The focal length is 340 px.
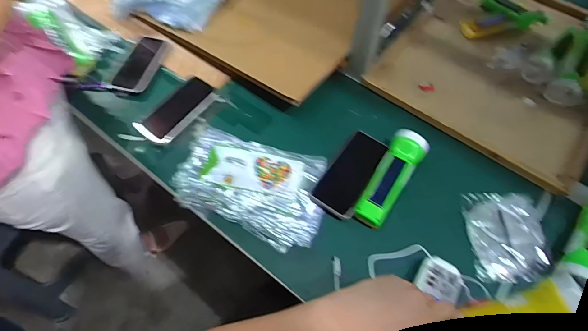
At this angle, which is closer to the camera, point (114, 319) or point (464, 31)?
point (464, 31)

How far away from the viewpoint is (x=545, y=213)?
527 mm

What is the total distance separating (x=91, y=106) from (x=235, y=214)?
38.0 cm

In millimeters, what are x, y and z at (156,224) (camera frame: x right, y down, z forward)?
(-515, 221, 1276)

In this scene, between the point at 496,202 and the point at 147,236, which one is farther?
the point at 147,236

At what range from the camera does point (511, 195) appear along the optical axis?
54.6 cm

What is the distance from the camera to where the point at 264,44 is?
2.328 ft

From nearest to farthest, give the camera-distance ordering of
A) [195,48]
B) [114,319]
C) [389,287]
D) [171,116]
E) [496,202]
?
1. [389,287]
2. [496,202]
3. [171,116]
4. [195,48]
5. [114,319]

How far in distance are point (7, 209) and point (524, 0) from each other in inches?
45.73

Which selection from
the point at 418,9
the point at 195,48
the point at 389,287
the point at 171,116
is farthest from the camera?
the point at 418,9

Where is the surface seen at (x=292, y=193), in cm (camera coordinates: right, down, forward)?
(-0.2, 4.6, 55.4)

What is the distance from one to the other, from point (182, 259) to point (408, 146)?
0.928 metres

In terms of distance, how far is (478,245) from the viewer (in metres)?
0.520

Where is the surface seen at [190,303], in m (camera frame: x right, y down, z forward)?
(-0.361, 0.480, 1.181)

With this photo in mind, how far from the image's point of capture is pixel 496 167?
1.924ft

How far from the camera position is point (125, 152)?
610mm

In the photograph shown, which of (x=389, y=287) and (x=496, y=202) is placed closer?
(x=389, y=287)

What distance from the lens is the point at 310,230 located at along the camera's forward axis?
0.533 meters

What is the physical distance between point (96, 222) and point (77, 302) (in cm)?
59.1

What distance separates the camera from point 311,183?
0.561 metres

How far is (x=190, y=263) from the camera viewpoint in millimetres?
1177

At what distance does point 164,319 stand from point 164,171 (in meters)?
0.811

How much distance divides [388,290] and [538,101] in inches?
21.02
